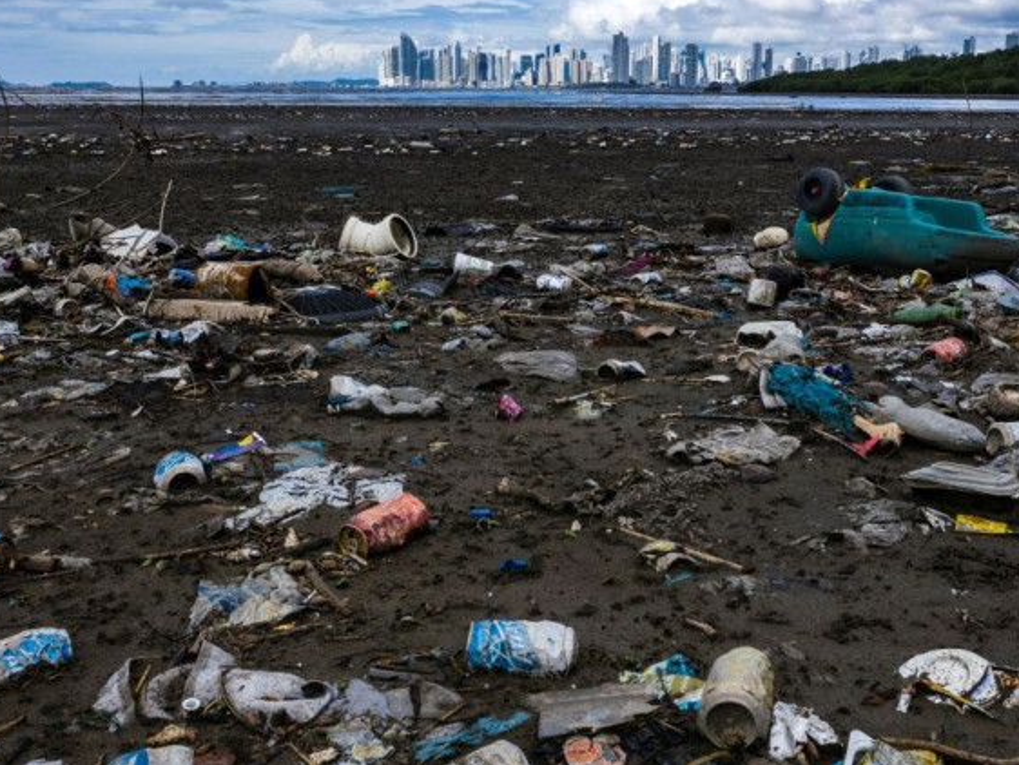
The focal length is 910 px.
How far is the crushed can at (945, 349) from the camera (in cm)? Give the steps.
Endpoints: (925, 355), (964, 341)
True size: about 23.5 cm
Size in the image = sqrt((964 - 925)^2 + (355 - 341)^2) = 41 px
Depth = focal length * true size / size in the image = 910 * 23.5 / 41 = 521.6 cm
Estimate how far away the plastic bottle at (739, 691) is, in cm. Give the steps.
Endpoints: (736, 646), (736, 749)
True size: about 24.7 cm
Size in the image = 749 - 646 = 103 px
Depth = focal length * true size / size in the image = 910 * 24.7 / 103 = 218.2 cm
